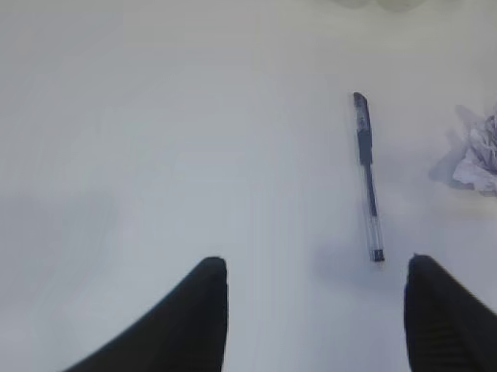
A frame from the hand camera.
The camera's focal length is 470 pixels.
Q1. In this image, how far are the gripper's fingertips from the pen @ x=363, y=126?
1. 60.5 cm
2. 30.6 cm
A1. 2

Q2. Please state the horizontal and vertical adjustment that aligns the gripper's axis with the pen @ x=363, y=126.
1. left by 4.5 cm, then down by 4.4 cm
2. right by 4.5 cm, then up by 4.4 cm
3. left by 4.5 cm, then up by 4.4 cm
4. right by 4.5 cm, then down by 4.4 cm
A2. 4

